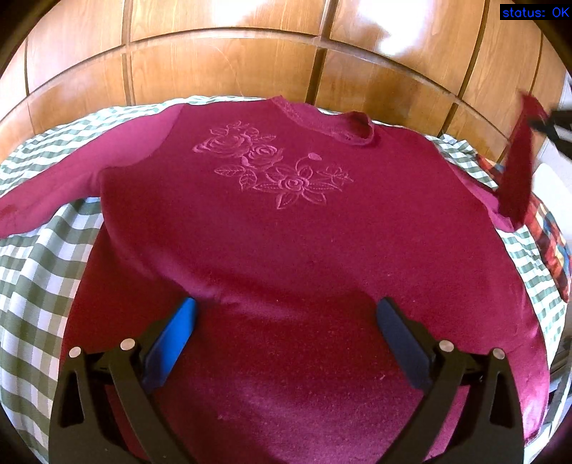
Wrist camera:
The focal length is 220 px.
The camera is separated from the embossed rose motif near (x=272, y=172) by 16.8 cm.
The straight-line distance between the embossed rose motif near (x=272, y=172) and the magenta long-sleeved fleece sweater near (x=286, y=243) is 6.7 cm.
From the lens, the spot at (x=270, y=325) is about 10.0 cm away.
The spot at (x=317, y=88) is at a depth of 36.8 cm.
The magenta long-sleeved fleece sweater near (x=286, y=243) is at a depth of 13.2 cm.
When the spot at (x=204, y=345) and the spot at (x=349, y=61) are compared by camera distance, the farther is the spot at (x=349, y=61).
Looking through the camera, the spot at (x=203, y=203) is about 13.9 cm away.
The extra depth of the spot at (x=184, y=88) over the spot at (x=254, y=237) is 19.4 cm.
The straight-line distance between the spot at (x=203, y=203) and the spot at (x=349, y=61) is 41.9 cm.
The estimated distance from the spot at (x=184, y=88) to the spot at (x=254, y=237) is 40.1 cm.
